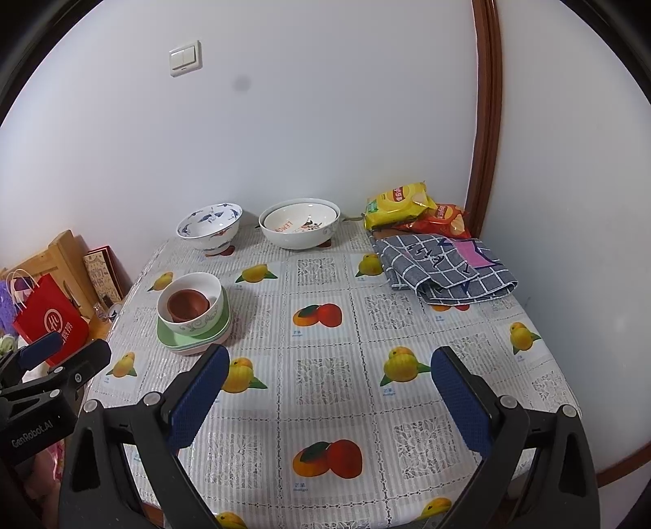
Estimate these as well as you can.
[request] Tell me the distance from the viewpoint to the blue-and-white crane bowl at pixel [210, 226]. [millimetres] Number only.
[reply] 628
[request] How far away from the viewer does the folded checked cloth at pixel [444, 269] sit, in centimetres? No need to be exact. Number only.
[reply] 46
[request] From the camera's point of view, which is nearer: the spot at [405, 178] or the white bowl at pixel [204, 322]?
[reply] white bowl at pixel [204, 322]
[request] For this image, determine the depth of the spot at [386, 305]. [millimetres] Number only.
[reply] 432
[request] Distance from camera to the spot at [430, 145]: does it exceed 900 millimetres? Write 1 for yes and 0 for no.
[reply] 0
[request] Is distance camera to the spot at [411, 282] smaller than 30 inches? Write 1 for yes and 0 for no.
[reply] 1
